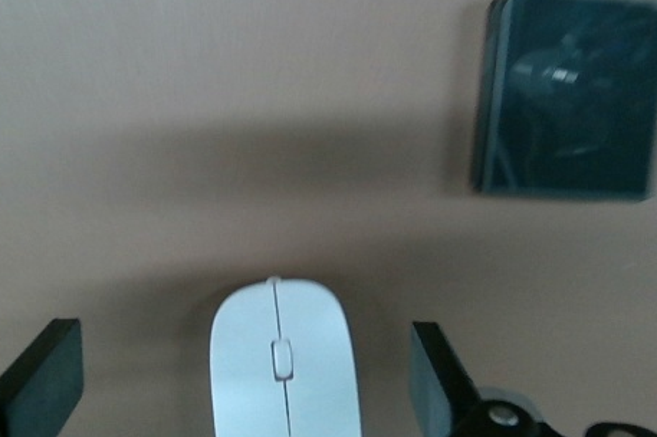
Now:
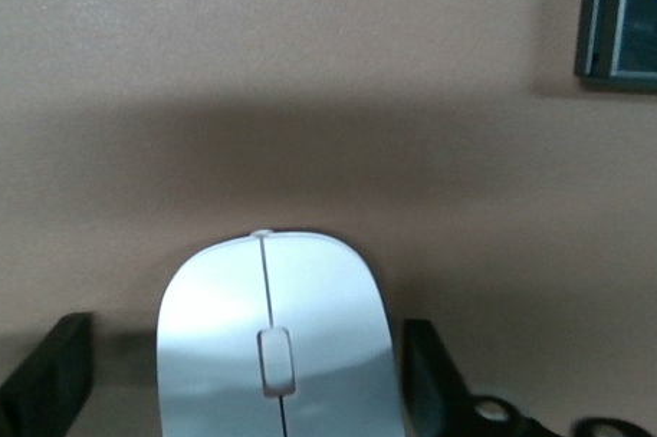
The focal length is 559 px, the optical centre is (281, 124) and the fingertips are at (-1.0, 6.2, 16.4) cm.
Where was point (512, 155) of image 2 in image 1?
[428, 232]
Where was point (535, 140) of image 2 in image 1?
[442, 222]
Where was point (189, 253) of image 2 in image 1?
[227, 292]
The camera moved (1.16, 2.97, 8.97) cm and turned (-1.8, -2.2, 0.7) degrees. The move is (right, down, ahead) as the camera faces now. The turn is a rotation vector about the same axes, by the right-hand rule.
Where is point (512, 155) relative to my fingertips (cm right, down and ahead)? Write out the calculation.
Same point in image 1: (428, 232)
Lens distortion: small
Corrected for the turn = (428, 232) rotated by (1.8, 2.2, -0.7) degrees = (452, 213)
Shift in x = 452 - 512 = -60 px
Pixels from centre = 452 - 281 = 171 px
Depth = (focal length * move right - pixels from centre * move ahead) / shift = (559 * 1.16 - 171 * 8.97) / (-60) = (648.44 - 1533.87) / (-60) = -885.43 / (-60) = 14.8 cm
Right of the camera = (x - centre x) * depth / focal length = (512 - 281) * 14.8 / 559 = 6.1 cm
Down from the camera = (y - centre y) * depth / focal length = (155 - 124) * 14.8 / 559 = 0.8 cm
Offset = (right, down, depth) - fingertips = (6.1, 0.8, 14.8) - (-1.0, 6.2, 16.4) = (7.1, -5.4, -1.6) cm
Between the fingers? no
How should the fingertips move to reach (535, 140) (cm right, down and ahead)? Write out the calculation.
Same point in image 1: (442, 222)
Lens distortion: small
Corrected for the turn = (442, 222) rotated by (1.8, 2.2, -0.7) degrees = (466, 203)
Shift in x = 466 - 535 = -69 px
Pixels from centre = 466 - 281 = 185 px
Depth = (focal length * move right - pixels from centre * move ahead) / shift = (559 * 1.16 - 185 * 8.97) / (-69) = (648.44 - 1659.45) / (-69) = -1011.01 / (-69) = 14.7 cm
Right of the camera = (x - centre x) * depth / focal length = (535 - 281) * 14.7 / 559 = 6.7 cm
Down from the camera = (y - centre y) * depth / focal length = (140 - 124) * 14.7 / 559 = 0.4 cm
Offset = (right, down, depth) - fingertips = (6.7, 0.4, 14.7) - (-1.0, 6.2, 16.4) = (7.7, -5.8, -1.7) cm
Between the fingers? no
